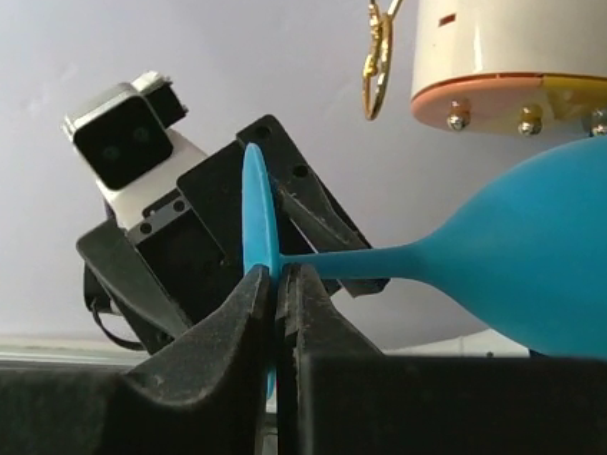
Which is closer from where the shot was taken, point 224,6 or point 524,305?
point 524,305

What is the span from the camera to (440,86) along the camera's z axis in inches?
19.29

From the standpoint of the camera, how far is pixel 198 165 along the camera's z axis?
0.280 m

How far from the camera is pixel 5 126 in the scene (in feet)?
2.409

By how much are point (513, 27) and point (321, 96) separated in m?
0.308

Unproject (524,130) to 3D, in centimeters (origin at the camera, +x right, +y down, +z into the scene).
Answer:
(22.0, -9.6, 55.4)

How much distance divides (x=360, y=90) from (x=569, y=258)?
58.8 cm

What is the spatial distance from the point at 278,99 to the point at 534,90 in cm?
34.6

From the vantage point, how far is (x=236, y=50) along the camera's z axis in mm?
694

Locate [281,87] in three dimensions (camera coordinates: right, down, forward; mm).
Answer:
(-28, -178, 713)

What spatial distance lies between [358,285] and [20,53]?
0.646 meters

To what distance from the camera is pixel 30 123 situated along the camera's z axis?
73.3 cm

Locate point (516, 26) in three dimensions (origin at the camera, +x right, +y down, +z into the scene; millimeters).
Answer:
(172, -162, 446)

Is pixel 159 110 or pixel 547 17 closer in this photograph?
pixel 159 110

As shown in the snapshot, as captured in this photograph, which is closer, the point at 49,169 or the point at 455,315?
the point at 49,169

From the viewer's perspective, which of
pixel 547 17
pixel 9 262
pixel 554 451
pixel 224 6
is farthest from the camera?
pixel 9 262

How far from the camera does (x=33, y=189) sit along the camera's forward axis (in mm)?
771

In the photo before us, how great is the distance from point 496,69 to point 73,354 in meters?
0.720

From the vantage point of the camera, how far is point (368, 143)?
2.434 ft

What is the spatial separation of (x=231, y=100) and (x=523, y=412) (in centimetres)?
71.7

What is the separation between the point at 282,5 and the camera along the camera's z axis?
2.203 feet

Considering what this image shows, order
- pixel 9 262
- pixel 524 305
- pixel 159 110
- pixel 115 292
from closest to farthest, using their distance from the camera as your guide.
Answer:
pixel 524 305 → pixel 115 292 → pixel 159 110 → pixel 9 262

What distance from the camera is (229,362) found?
0.259 ft
